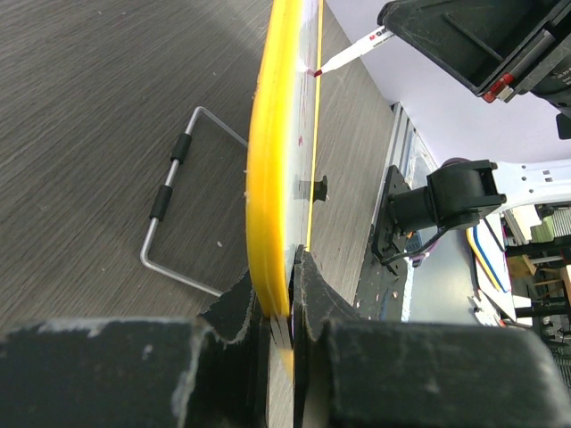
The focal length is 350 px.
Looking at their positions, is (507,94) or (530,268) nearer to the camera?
(507,94)

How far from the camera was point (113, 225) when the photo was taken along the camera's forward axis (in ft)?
0.757

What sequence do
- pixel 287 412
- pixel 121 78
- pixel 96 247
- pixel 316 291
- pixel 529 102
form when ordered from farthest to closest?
pixel 529 102
pixel 287 412
pixel 121 78
pixel 96 247
pixel 316 291

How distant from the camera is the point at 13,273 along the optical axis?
0.184m

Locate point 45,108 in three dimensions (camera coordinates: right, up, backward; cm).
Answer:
(-15.1, 6.8, -21.7)

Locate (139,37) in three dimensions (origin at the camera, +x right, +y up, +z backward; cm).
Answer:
(-12.0, 14.6, -28.5)

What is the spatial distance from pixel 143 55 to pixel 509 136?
73.5cm

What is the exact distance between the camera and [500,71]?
0.746ft

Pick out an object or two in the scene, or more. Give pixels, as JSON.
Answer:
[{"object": "wire stand", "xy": [165, 192]}]

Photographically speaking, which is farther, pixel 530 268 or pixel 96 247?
pixel 530 268

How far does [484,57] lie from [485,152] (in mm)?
624

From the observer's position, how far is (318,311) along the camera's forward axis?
0.272 ft

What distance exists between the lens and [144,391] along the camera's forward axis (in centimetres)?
3.0

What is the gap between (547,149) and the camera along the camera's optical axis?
28.59 inches

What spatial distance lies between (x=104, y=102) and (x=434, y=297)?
1.866 ft

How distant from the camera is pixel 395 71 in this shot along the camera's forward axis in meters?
0.691

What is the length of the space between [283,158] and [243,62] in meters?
0.345

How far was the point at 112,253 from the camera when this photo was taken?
22.5 centimetres
